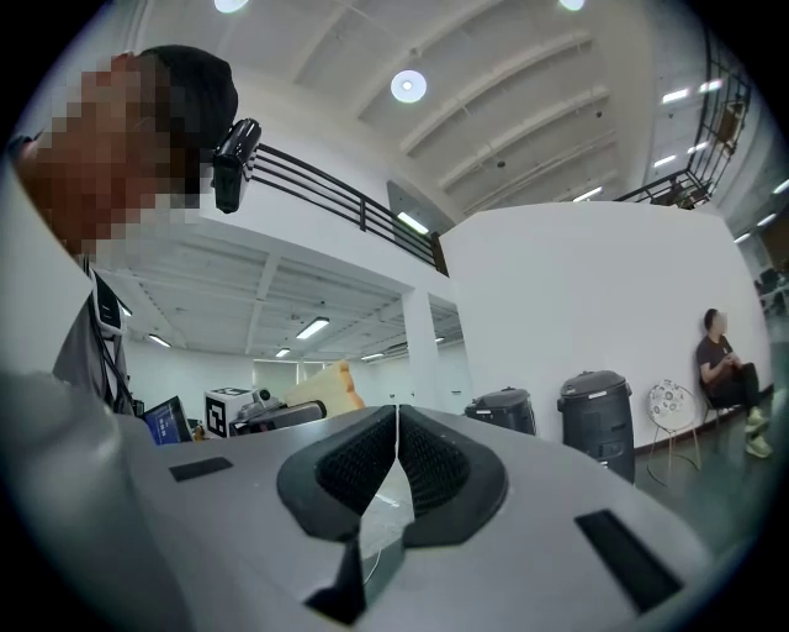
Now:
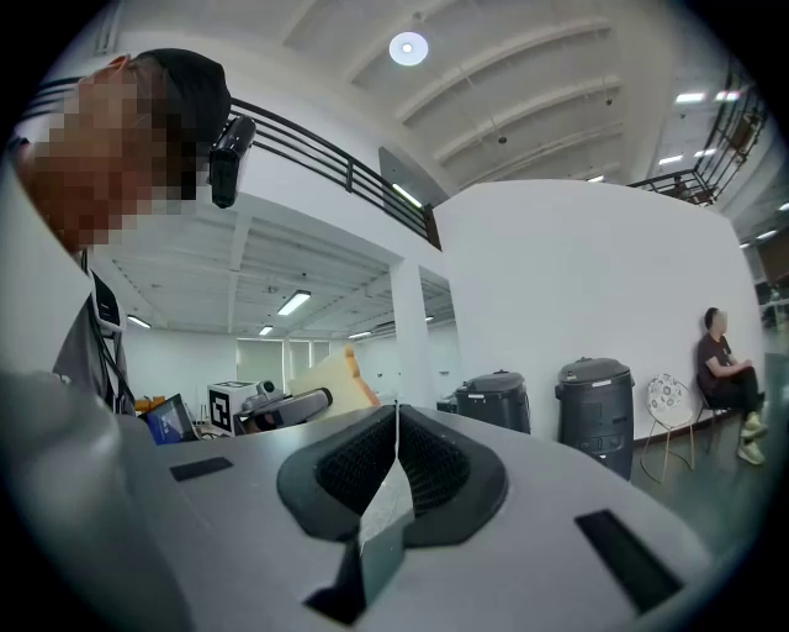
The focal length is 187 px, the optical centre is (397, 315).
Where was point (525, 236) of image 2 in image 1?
[525, 260]
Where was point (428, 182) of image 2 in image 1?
[434, 210]
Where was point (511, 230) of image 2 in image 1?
[512, 254]
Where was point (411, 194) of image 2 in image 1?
[417, 221]
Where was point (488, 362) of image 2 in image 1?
[497, 380]
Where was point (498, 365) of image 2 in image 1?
[506, 383]
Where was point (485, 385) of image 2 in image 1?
[492, 401]
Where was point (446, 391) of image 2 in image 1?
[458, 410]
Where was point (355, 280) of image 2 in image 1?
[369, 307]
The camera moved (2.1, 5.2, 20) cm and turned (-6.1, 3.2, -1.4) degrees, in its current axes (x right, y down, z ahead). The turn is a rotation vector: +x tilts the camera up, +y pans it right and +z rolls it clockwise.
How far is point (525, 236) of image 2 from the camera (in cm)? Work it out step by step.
Match in image 1: (525, 260)
Lens distortion: too large to triangulate
Estimated depth ~ 192.0 cm
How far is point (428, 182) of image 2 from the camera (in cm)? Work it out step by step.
Match in image 1: (434, 210)
Lens distortion: too large to triangulate
Estimated depth ~ 352.6 cm
